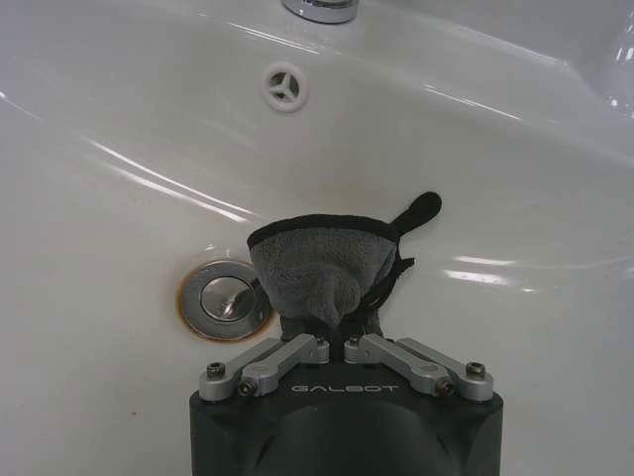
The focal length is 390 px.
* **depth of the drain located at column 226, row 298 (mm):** 264
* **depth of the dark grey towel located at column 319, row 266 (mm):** 207
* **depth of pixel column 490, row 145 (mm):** 231
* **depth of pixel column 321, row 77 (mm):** 232
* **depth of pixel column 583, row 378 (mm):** 243
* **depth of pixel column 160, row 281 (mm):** 263
